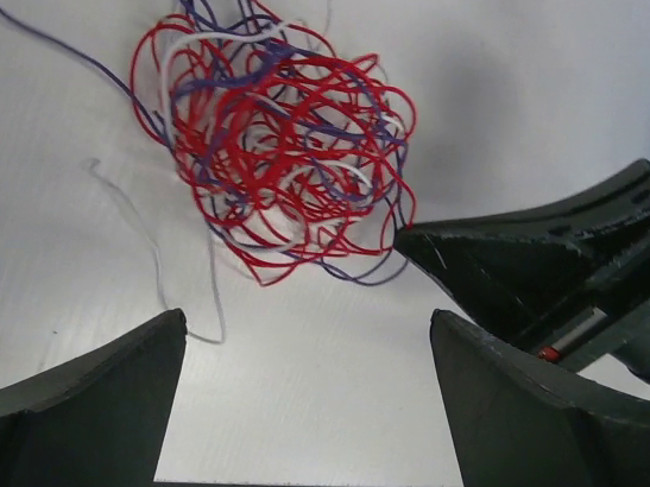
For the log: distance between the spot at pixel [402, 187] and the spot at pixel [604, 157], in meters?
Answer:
0.209
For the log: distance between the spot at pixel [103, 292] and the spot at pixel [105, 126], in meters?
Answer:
0.075
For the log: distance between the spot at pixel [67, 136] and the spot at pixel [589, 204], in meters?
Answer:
0.233
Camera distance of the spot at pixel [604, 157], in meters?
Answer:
0.386
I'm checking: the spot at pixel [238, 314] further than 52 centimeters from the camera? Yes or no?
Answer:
No
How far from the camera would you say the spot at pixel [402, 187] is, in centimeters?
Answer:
28.7
